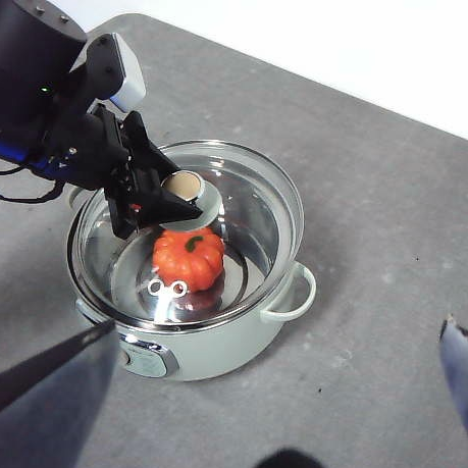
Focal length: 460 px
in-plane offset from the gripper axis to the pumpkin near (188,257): left 10.1 centimeters and down 12.3 centimeters
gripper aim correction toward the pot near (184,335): left 8.8 centimeters and down 15.8 centimeters
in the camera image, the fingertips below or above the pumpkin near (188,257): below
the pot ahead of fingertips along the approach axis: 24.5 centimeters
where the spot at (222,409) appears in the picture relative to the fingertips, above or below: below
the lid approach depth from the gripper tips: 41.5 centimeters
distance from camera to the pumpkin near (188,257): 50.1 centimeters
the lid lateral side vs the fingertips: left
